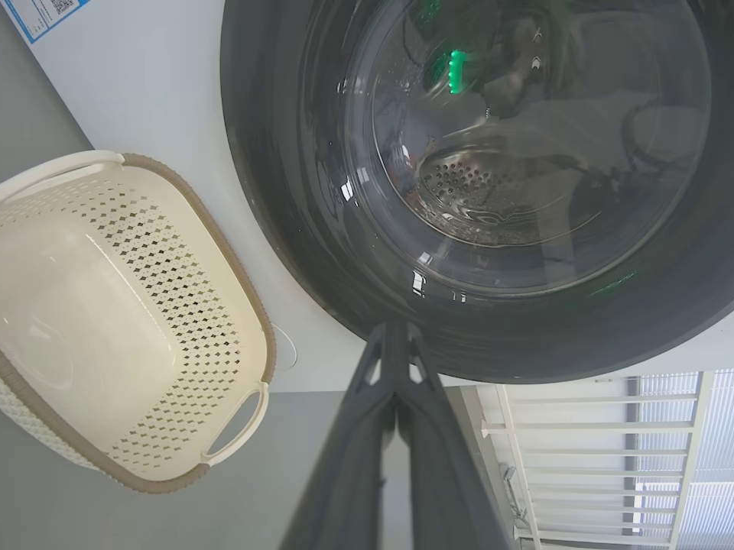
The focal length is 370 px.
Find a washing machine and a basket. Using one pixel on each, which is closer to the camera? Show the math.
Washing machine: pixel (574, 180), depth ≈ 31.7 cm
Basket: pixel (91, 310), depth ≈ 39.8 cm
Depths: 31.7 < 39.8
Closer to the camera: washing machine
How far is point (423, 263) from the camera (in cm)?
38.0
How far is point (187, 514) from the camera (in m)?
0.45
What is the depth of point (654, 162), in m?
0.28
